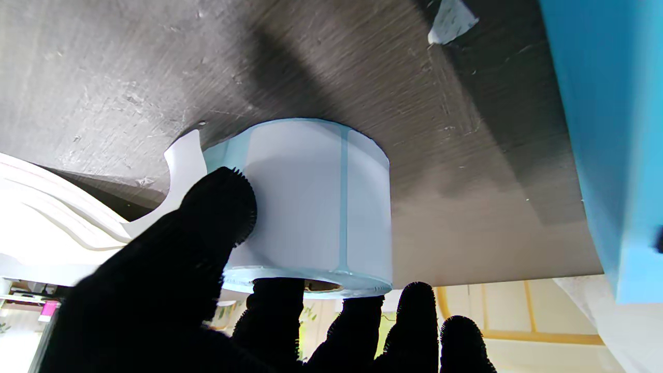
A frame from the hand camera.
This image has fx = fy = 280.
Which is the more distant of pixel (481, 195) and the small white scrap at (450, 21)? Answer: The more distant is pixel (481, 195).
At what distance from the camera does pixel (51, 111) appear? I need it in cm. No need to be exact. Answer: It's 12 centimeters away.
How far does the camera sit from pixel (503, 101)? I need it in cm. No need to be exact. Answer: Maybe 10 centimeters.
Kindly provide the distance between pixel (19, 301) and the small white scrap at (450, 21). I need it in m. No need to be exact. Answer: Approximately 2.70 meters.
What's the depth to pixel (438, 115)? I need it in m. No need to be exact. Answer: Somewhere near 0.11 meters.
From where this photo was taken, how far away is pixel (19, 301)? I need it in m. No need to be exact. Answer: Pixel (19, 301) sits about 1.77 meters away.
